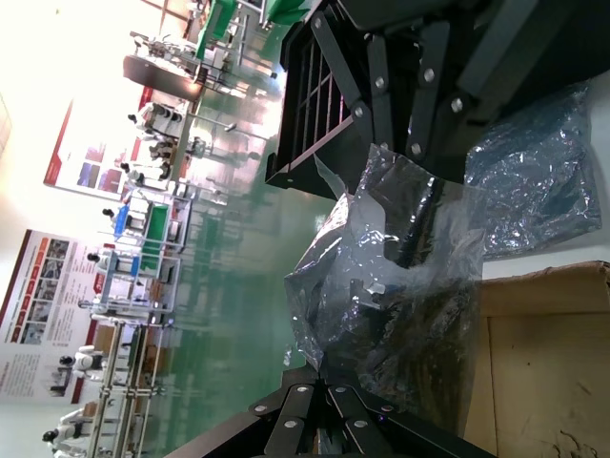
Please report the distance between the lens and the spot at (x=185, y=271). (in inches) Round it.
around 255 inches
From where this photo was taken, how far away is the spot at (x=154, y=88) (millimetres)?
around 7423 millimetres
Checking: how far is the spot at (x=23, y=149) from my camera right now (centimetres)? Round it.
around 660 centimetres
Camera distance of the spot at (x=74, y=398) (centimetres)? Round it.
around 646 centimetres
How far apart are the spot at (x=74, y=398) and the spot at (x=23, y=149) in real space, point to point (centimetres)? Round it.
around 449 centimetres
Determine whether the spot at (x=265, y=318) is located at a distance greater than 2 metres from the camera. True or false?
true
